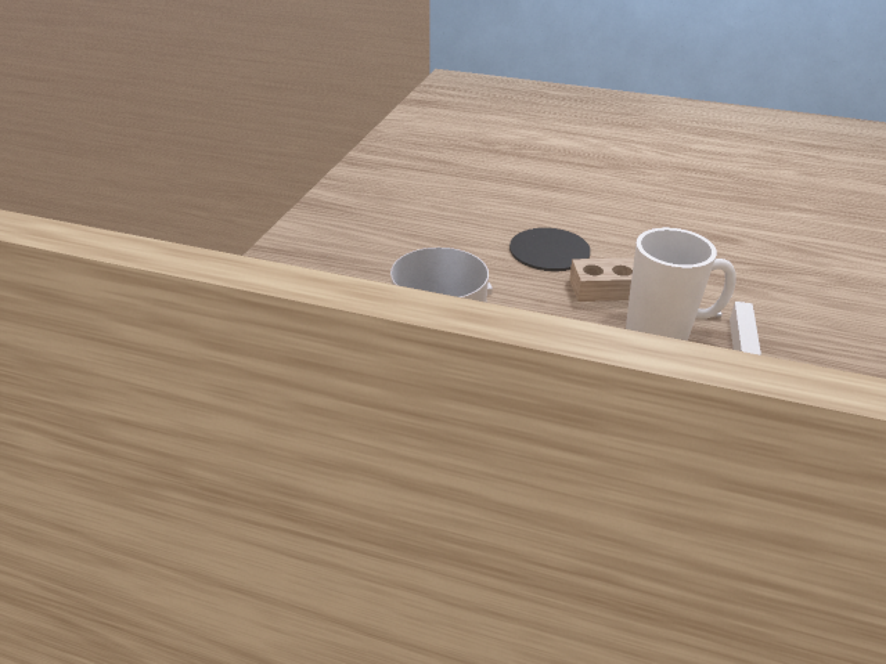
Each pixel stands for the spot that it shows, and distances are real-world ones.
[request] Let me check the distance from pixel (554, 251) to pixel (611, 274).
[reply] 10.1 centimetres
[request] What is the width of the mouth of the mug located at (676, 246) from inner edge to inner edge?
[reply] 6.5 centimetres
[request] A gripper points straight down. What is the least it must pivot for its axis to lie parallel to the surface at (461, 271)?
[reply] 2 deg
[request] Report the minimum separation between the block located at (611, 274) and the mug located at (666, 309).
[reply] 2.4 centimetres
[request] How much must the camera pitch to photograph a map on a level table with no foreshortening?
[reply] 53 deg
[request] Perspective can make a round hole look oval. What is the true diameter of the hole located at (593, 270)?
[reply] 2.2 centimetres
